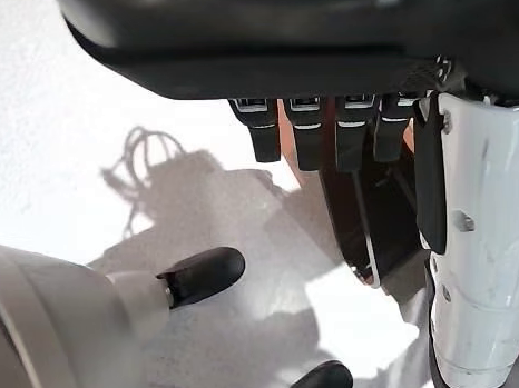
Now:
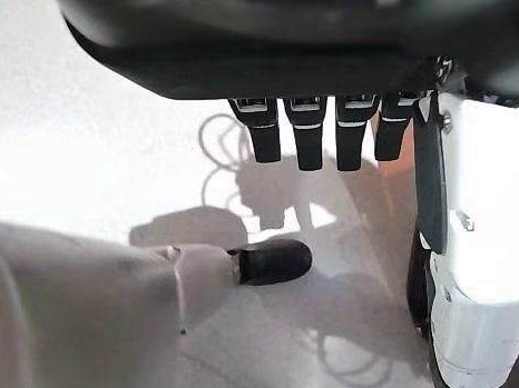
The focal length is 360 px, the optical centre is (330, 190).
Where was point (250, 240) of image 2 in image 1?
[171, 263]
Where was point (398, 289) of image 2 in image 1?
[333, 253]
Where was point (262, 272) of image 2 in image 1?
[195, 288]
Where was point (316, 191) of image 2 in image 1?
[226, 191]
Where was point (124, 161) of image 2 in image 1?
[3, 230]
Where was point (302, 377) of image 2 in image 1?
[272, 366]
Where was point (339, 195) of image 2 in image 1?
[249, 186]
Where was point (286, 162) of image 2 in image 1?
[185, 172]
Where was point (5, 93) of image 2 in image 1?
out of view
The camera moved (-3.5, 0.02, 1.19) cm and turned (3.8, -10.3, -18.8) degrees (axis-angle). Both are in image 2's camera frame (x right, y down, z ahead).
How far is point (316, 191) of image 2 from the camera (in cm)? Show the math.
In image 1: (226, 191)
Lens distortion: small
With the camera's turn undone = (226, 191) rotated by (-3.8, 10.3, 18.8) degrees = (293, 192)
Shift in x = 293 − 316 = -23 px
Pixels from centre = 293 − 330 = -37 px
Depth = (focal length × move right − pixels from centre × move ahead) ÷ shift = (360 × (-3.5) − (-37) × 1.19) ÷ (-23) = (-1260 − (-44.03)) ÷ (-23) = -1215.97 ÷ (-23) = 52.9 cm
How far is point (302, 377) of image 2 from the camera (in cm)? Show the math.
In image 1: (272, 366)
Lens distortion: small
With the camera's turn undone = (272, 366) rotated by (-3.8, 10.3, 18.8) degrees = (278, 373)
Shift in x = 278 − 302 = -24 px
Pixels from centre = 278 − 330 = -52 px
Depth = (focal length × move right − pixels from centre × move ahead) ÷ shift = (360 × (-3.5) − (-52) × 1.19) ÷ (-24) = (-1260 − (-61.88)) ÷ (-24) = -1198.12 ÷ (-24) = 49.9 cm
